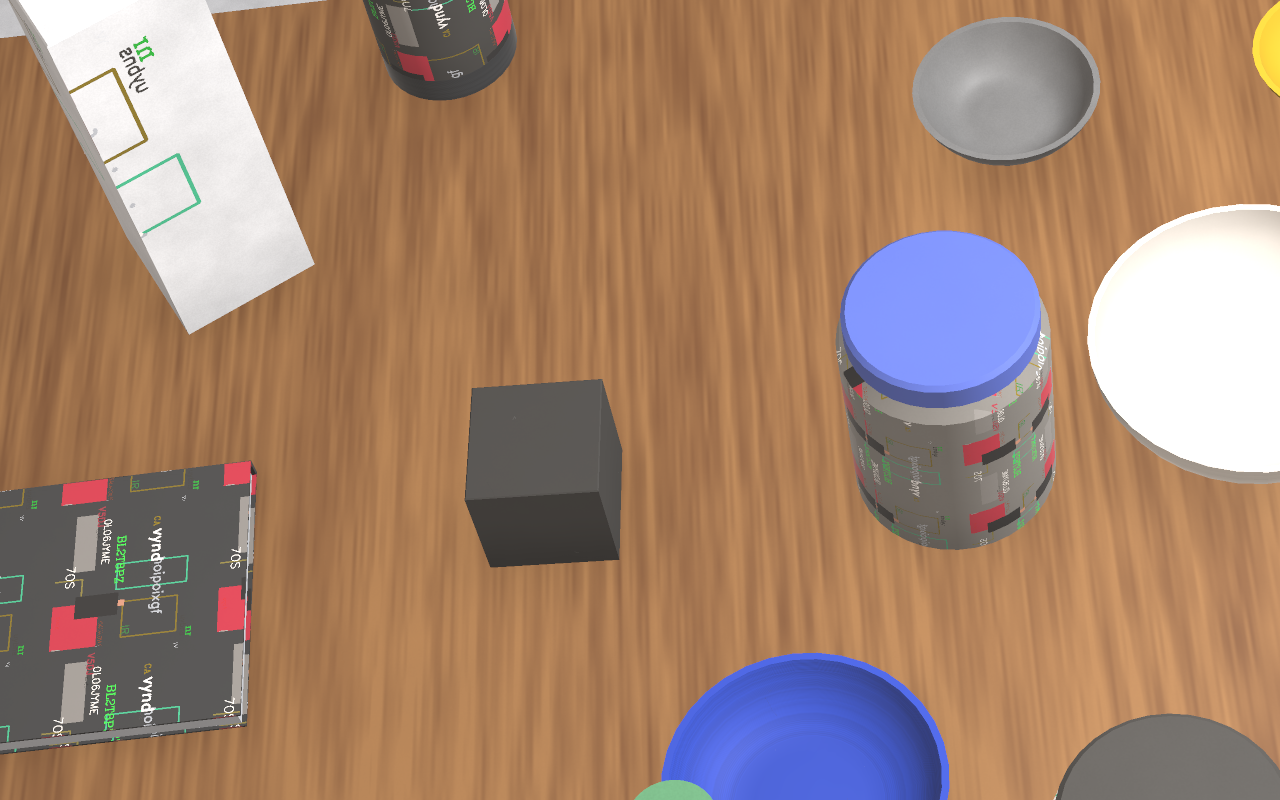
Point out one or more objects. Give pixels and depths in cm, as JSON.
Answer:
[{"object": "block", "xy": [544, 473], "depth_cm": 114.8}]

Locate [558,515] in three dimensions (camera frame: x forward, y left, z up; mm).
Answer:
(1156, 35, -49)

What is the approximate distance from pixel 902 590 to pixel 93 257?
44.2 cm

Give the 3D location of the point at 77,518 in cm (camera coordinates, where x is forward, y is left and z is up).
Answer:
(122.8, 25.4, -5.4)

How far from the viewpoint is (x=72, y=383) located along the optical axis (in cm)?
128.6

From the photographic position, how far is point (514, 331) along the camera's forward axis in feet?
4.15

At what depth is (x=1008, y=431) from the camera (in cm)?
109.3

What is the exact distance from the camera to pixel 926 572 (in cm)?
115.9

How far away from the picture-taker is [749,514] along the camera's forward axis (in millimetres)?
1189

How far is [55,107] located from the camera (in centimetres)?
138.7

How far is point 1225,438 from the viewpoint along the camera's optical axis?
1169 millimetres

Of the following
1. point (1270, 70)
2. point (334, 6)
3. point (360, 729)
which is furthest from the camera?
point (334, 6)

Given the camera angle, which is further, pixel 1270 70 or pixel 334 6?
pixel 334 6

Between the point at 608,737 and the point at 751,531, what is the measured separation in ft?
0.37

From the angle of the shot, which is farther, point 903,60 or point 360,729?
point 903,60

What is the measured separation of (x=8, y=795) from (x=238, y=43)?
1.392ft

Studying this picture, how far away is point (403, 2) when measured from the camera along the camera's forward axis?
129.2 centimetres

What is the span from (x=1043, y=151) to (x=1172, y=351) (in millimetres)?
114
